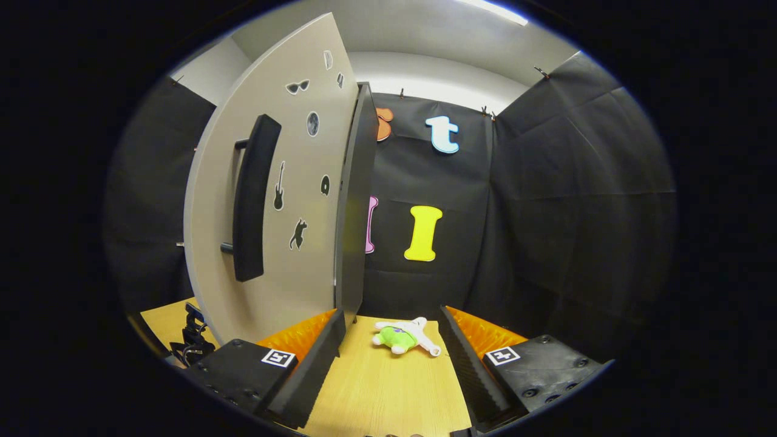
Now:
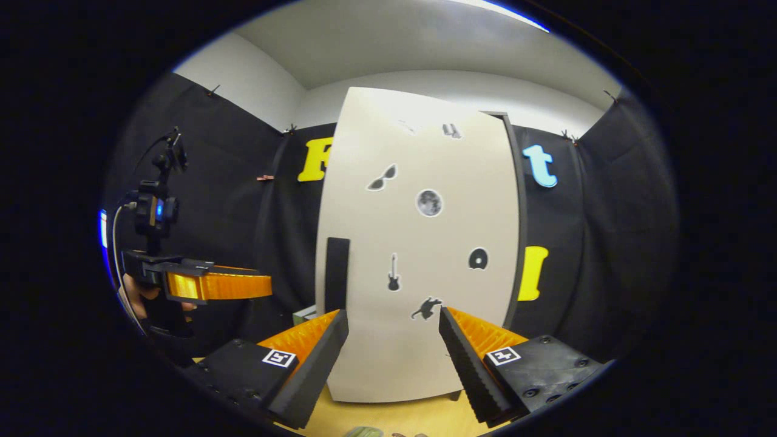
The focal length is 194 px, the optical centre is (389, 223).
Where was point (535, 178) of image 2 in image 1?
[433, 144]
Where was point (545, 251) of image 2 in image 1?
[439, 212]
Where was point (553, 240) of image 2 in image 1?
[449, 202]
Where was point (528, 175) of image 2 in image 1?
[426, 141]
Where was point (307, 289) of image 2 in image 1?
hidden
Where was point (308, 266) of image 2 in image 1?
hidden
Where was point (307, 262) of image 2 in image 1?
hidden
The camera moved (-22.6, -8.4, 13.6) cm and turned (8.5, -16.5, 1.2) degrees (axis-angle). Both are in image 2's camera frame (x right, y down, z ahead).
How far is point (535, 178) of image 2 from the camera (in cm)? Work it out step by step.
Same point in image 1: (433, 144)
Lens distortion: too large to triangulate
Depth by eye ≈ 72.1 cm
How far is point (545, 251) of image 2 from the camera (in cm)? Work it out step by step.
Same point in image 1: (439, 212)
Lens distortion: too large to triangulate
Depth by eye ≈ 68.9 cm
